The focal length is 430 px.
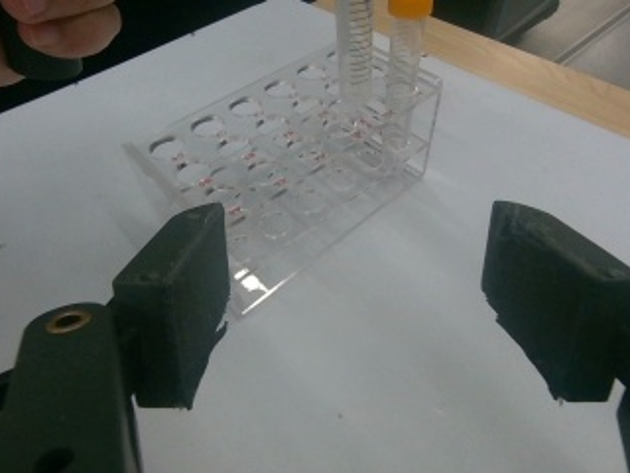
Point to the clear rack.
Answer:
(286,188)

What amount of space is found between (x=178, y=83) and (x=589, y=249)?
37.4cm

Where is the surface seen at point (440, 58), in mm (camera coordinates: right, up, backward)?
(125, 178, -423)

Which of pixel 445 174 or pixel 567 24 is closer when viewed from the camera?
pixel 445 174

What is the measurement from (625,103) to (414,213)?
0.25m

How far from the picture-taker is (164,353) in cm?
7.2

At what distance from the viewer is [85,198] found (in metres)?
0.29

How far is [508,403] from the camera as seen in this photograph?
194 millimetres

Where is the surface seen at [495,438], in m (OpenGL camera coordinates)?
(0.079, -0.089, -0.185)

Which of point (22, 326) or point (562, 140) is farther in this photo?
point (562, 140)

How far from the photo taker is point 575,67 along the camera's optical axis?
63.74 inches

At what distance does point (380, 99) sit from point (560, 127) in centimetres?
17.1

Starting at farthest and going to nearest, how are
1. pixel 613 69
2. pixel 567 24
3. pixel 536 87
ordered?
pixel 567 24 > pixel 613 69 > pixel 536 87

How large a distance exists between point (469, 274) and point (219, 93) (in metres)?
0.26

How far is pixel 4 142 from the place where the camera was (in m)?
0.34

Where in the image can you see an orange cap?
(412, 10)

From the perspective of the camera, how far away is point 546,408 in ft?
0.62

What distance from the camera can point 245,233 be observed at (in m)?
0.20

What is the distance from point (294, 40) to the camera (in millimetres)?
419
